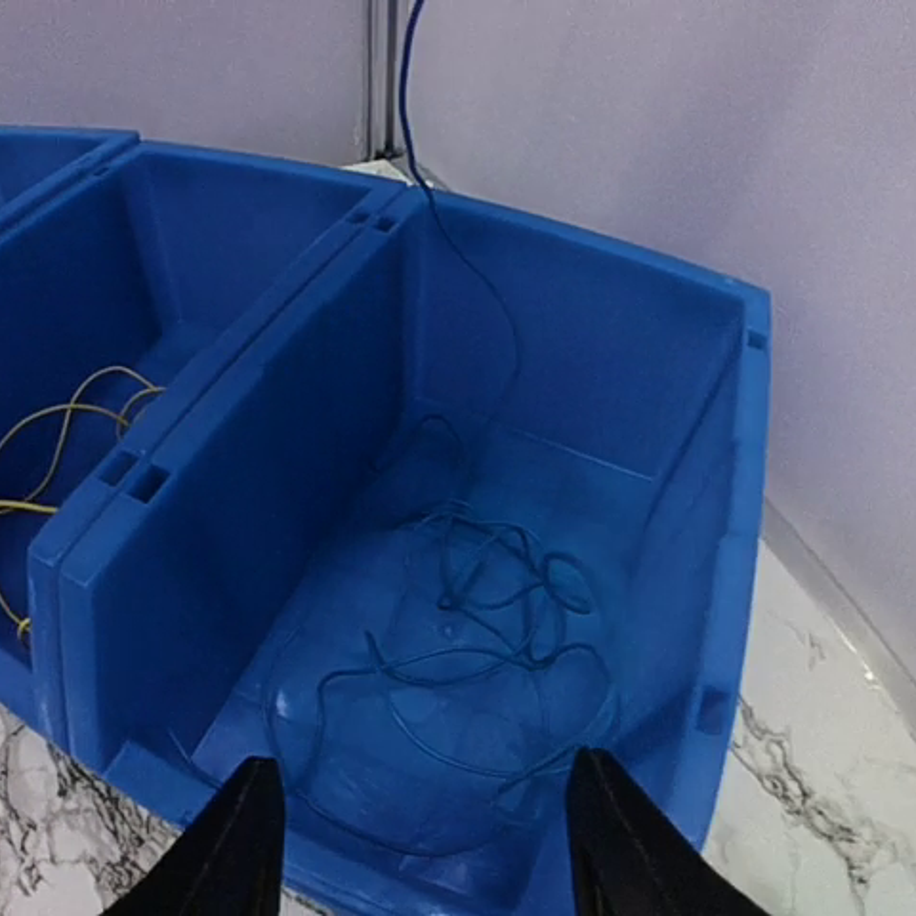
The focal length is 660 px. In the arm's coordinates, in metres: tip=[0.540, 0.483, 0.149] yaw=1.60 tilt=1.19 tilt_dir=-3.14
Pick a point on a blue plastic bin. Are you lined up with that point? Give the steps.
Blue plastic bin: at (41, 258)
Spot straight below the gripper: (404, 868)
Gap right in the picture ≈ -0.167 m
Gap up in the picture ≈ 0.213 m
Picture right, in the arm's axes = (cos(yaw), sin(yaw)) = (cos(1.60), sin(1.60)) = (-0.029, 1.000)
Picture up, in the arm's axes = (-sin(yaw), cos(yaw)) = (-1.000, -0.029)
Move = gap right × picture right + gap up × picture up = -0.167 × (-0.029, 1.000) + 0.213 × (-1.000, -0.029) = (-0.208, -0.173) m
Target = tip + move = (0.540, 0.483) + (-0.208, -0.173) = (0.332, 0.310) m
Distance to move = √((-0.208)² + (-0.173)²) = 0.271 m
Lined up (within 0.02 m)? 0.271 ≥ 0.02, so no
